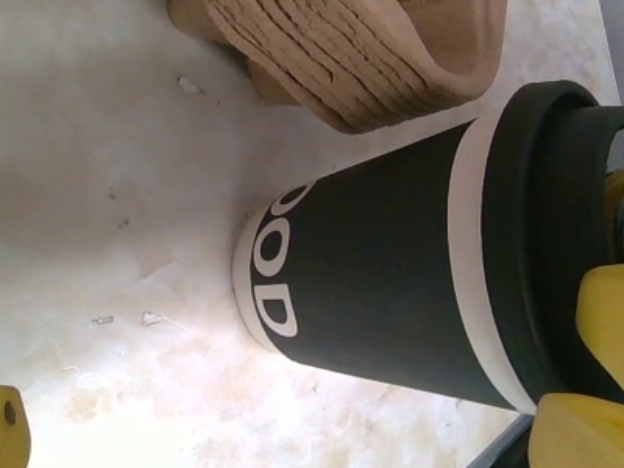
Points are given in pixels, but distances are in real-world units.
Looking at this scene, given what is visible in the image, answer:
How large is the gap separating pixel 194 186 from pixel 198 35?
2.10 inches

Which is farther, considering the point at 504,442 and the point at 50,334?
the point at 504,442

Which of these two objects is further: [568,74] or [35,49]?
[568,74]

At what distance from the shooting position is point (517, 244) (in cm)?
13.2

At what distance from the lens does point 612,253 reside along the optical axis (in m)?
0.14

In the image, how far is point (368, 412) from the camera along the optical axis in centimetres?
26.3

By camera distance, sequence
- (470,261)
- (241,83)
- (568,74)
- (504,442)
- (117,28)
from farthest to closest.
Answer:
(568,74) > (504,442) > (241,83) > (117,28) > (470,261)

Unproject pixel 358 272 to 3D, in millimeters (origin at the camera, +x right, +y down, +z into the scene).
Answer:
(12, 10, 165)

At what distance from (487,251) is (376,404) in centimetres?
14.8

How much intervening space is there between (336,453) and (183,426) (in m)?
0.07

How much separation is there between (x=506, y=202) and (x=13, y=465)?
105 mm

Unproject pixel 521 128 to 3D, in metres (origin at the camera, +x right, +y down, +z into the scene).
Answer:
(0.048, -0.024, 0.141)

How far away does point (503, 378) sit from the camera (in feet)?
0.46

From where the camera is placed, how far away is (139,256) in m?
0.19

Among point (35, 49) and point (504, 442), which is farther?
point (504, 442)

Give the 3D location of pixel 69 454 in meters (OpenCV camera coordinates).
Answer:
(-0.067, 0.061, 0.168)

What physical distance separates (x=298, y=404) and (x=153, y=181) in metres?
0.10

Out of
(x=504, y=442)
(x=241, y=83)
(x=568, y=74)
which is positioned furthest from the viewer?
(x=568, y=74)

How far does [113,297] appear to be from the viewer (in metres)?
0.18

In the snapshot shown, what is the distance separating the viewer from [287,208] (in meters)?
0.20

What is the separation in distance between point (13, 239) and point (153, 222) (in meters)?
0.04

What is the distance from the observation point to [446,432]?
0.994ft

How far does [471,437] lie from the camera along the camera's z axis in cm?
31.9
